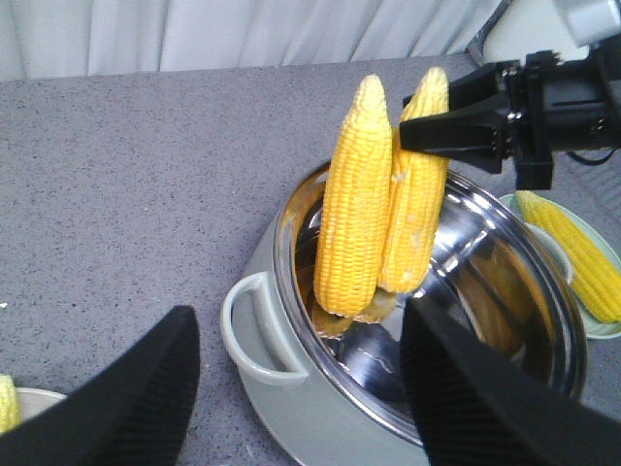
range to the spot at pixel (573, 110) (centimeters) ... 30
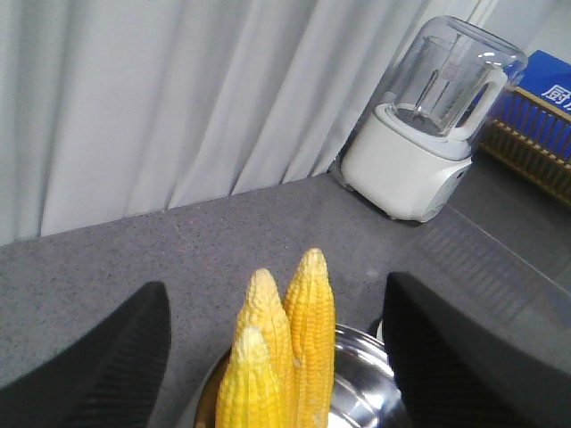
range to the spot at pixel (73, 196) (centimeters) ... 53
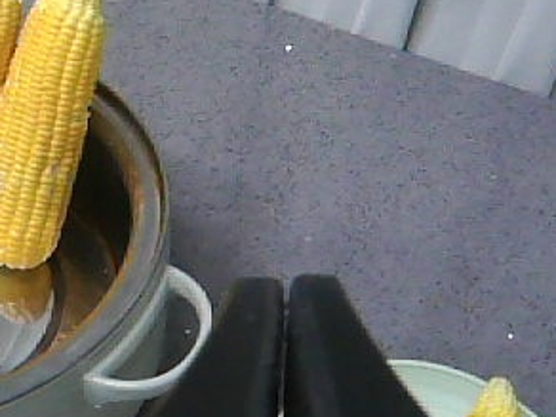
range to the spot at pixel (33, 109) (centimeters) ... 47
